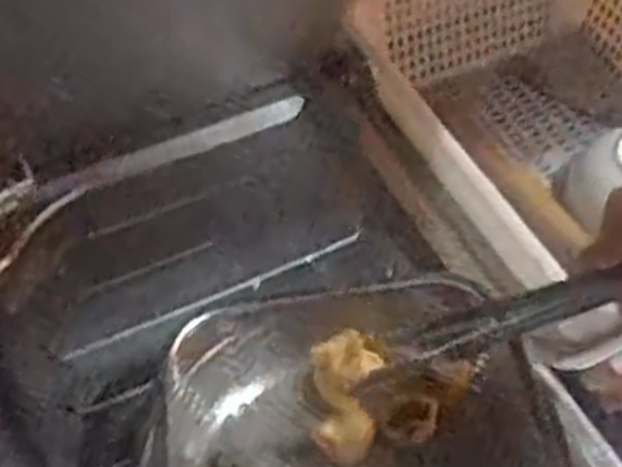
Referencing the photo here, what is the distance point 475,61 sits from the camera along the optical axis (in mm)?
1006

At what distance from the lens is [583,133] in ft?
3.166

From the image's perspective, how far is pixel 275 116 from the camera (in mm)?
930

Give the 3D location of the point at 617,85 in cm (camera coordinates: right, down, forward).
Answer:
(30.0, -14.5, 97.8)

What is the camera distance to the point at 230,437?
0.734 meters

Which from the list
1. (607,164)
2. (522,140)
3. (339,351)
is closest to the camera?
(339,351)

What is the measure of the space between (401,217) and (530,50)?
0.897ft

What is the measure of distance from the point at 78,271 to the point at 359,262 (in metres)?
0.233

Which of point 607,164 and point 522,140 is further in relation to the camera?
point 522,140

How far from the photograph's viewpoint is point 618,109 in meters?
0.973

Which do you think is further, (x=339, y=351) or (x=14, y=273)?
(x=14, y=273)

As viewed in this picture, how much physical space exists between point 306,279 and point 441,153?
0.152 meters

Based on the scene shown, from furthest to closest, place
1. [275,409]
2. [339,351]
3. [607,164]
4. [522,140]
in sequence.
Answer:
[522,140] > [607,164] > [275,409] > [339,351]

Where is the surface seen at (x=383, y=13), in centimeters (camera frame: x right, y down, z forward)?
(6.7, -20.4, 93.8)

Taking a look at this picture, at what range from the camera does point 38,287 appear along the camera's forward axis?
857mm

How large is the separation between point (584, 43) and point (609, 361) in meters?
0.365

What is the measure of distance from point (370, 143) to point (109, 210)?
23.1 cm

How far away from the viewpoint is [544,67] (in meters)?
1.014

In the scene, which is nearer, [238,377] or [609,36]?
[238,377]

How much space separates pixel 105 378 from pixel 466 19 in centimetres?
48.4

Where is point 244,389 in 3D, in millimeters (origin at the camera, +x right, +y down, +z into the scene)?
(-48, 114, 753)

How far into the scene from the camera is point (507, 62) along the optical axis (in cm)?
101.4

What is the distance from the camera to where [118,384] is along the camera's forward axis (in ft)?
2.556
